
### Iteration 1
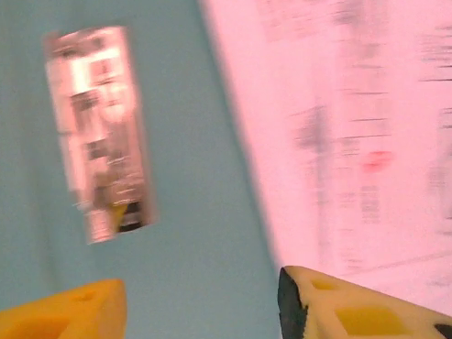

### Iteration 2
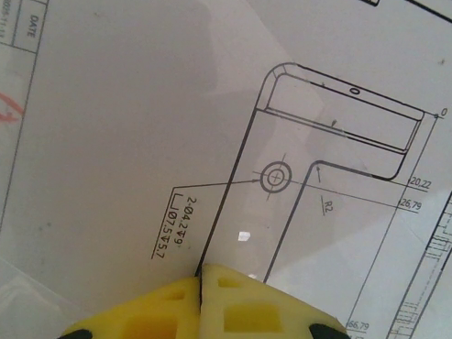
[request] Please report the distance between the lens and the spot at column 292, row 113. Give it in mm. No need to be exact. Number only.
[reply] 84
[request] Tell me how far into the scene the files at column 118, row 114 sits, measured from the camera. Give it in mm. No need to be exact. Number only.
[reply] 72
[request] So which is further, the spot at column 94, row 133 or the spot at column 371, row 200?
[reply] spot at column 371, row 200
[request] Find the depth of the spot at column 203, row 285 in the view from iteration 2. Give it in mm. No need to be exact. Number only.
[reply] 76
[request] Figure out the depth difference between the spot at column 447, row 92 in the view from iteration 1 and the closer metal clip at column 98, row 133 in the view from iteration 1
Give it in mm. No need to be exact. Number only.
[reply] 70
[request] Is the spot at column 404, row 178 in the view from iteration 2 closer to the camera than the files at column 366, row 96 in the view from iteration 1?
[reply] Yes
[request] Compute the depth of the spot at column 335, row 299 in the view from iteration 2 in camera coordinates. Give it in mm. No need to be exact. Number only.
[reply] 104
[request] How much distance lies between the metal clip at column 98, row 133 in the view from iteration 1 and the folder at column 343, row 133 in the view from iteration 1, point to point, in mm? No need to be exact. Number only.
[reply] 136
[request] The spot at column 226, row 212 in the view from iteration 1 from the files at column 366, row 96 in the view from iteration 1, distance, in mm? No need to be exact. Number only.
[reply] 108
